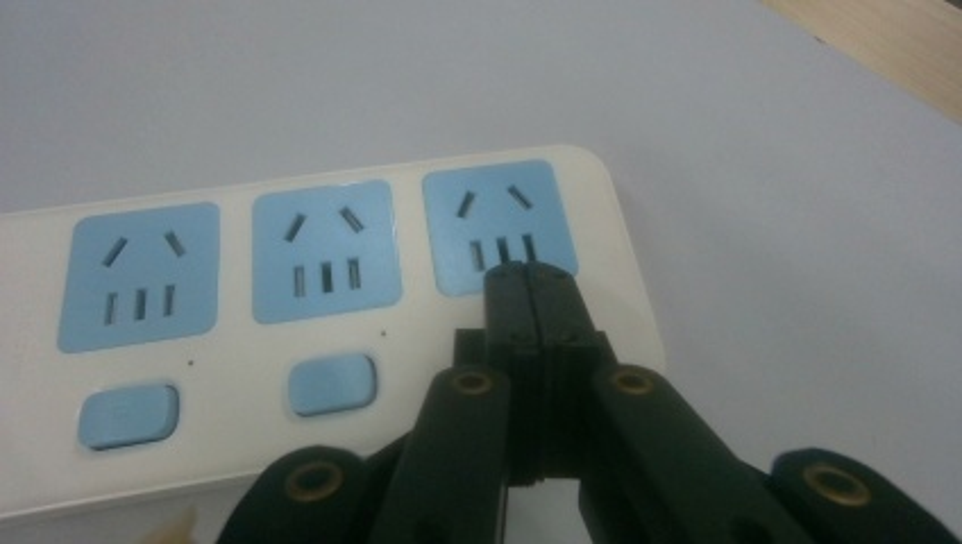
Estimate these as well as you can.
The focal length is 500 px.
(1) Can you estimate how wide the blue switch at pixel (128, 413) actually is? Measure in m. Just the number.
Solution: 0.011
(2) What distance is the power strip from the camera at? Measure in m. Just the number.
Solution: 0.112
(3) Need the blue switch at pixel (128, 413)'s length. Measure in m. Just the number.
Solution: 0.020
